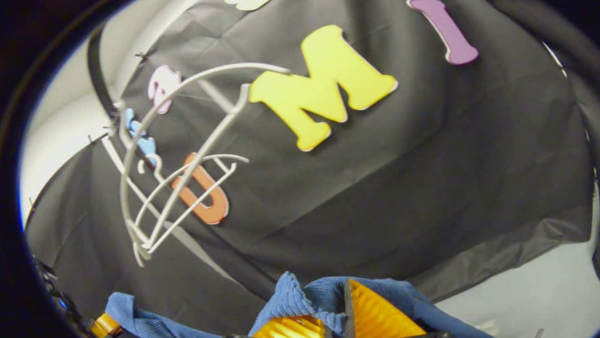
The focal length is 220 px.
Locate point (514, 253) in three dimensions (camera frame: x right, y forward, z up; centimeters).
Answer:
(109.3, 58.4, -44.6)

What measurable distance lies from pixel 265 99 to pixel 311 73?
0.509 ft

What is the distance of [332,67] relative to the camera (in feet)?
1.66

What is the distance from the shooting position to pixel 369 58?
0.48m

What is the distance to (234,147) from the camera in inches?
27.24

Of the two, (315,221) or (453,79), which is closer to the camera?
(453,79)

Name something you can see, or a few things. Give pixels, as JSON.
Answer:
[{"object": "hangers", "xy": [175, 173]}, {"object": "blue garment", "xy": [158, 333]}]

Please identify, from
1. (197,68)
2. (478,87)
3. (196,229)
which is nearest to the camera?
(478,87)

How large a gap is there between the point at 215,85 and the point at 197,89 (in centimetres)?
8.6

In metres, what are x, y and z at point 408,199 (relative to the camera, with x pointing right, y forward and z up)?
(0.360, 0.635, -0.109)

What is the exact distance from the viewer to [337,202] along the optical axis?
2.227 feet

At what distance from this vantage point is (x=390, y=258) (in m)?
0.74

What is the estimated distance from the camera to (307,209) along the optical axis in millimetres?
714

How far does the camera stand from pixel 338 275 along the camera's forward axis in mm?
804

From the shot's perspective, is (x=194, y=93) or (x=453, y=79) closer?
(x=453, y=79)

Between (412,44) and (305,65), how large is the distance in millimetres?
302

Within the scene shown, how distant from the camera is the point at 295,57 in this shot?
20.84 inches

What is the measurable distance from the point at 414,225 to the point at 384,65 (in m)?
0.62
